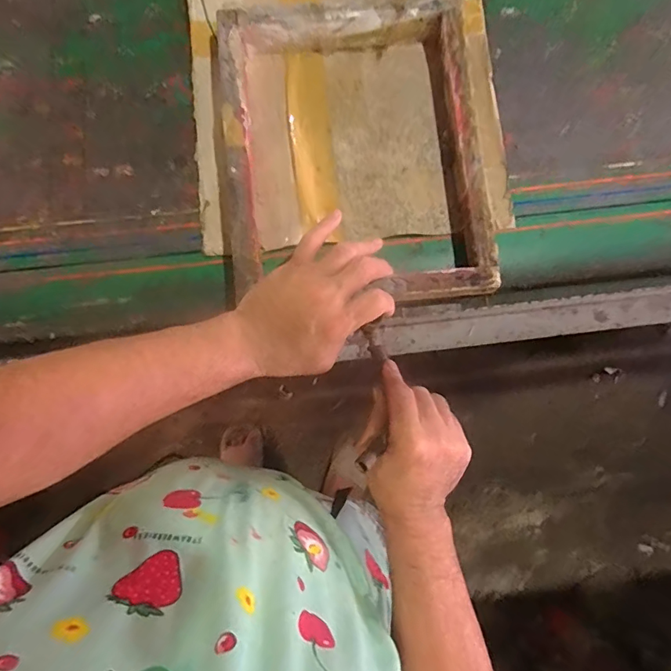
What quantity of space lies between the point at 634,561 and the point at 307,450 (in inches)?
41.65

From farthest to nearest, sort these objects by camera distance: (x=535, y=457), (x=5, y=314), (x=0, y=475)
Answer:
(x=535, y=457) > (x=5, y=314) > (x=0, y=475)

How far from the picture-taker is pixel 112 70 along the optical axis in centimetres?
56.0

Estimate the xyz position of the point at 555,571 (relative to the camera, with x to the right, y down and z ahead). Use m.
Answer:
(0.661, 0.710, 1.333)

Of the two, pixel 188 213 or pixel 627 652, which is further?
pixel 627 652

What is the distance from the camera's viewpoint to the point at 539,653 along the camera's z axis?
123.2cm

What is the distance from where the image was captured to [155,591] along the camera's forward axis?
0.964 ft

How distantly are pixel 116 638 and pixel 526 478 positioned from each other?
139.3 cm

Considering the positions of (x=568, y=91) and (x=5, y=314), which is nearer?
(x=5, y=314)

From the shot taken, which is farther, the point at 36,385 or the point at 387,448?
the point at 387,448

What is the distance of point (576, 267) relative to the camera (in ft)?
1.678

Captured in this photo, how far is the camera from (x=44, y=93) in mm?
558

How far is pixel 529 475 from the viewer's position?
4.630ft

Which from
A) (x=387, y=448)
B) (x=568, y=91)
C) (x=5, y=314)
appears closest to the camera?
(x=387, y=448)

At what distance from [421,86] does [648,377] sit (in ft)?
4.416

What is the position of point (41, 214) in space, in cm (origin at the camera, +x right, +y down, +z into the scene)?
(-32.6, -13.3, 51.9)

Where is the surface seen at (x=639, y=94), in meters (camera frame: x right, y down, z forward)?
(0.363, -0.287, 0.547)

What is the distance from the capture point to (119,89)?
21.86 inches

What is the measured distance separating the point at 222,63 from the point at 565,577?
1528 millimetres

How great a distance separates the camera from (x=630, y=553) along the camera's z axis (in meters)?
1.358

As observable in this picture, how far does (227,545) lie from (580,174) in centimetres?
53.5

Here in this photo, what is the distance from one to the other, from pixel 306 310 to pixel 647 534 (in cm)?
153.2

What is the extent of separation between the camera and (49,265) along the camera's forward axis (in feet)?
1.666
